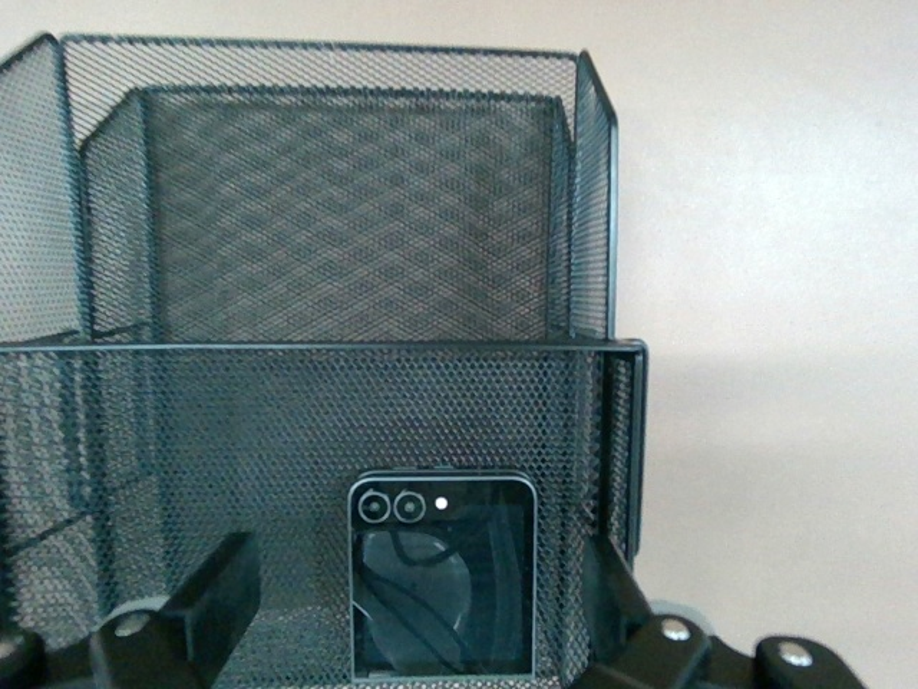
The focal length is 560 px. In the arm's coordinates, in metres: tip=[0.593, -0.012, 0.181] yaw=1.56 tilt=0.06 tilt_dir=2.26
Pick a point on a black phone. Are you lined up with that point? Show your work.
Black phone: at (441, 537)
Spot straight below the gripper: (427, 495)
Error right in the image ≈ 0.005 m
Error up in the image ≈ -0.017 m
Image right, in the arm's axes = (cos(yaw), sin(yaw)) = (cos(1.56), sin(1.56)) = (0.011, 1.000)
Image up, in the arm's axes = (-sin(yaw), cos(yaw)) = (-1.000, 0.011)
Move = error right * image right + error up * image up = 0.005 * (0.011, 1.000) + (-0.017) * (-1.000, 0.011) = (0.017, 0.005) m
Goal = tip + move = (0.593, -0.012) + (0.017, 0.005) = (0.610, -0.007) m
Length of the move = sqrt(0.017^2 + 0.005^2) = 0.018 m
Lined up (within 0.02 m)? 0.018 < 0.02, so yes
